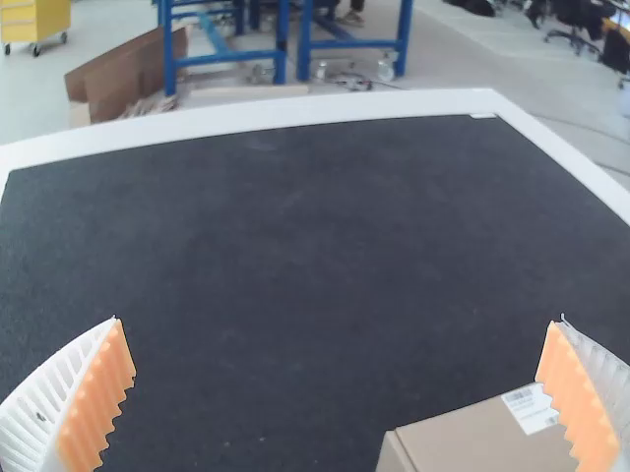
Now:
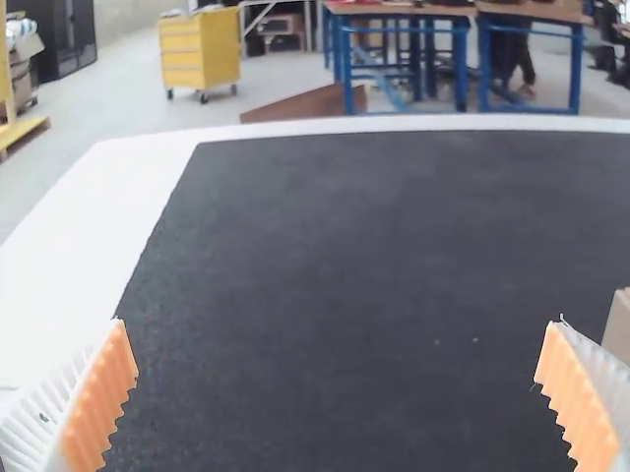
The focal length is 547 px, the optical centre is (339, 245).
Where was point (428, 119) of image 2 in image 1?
[232, 115]
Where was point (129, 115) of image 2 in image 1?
out of view
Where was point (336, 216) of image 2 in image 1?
[135, 276]
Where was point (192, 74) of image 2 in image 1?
[26, 28]
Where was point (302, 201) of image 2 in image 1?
[104, 255]
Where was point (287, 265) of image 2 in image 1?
hidden
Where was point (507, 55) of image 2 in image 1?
out of view
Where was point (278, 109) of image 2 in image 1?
[100, 64]
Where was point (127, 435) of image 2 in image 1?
out of view
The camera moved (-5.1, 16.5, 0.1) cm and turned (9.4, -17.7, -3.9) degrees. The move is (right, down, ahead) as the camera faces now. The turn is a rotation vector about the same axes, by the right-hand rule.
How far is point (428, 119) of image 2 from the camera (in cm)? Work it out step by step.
Same point in image 1: (232, 115)
Lens distortion: too large to triangulate
Estimated depth ≈ 103.6 cm
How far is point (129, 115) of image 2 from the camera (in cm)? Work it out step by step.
Same point in image 1: out of view, so can't triangulate
Estimated depth ≈ 447.2 cm
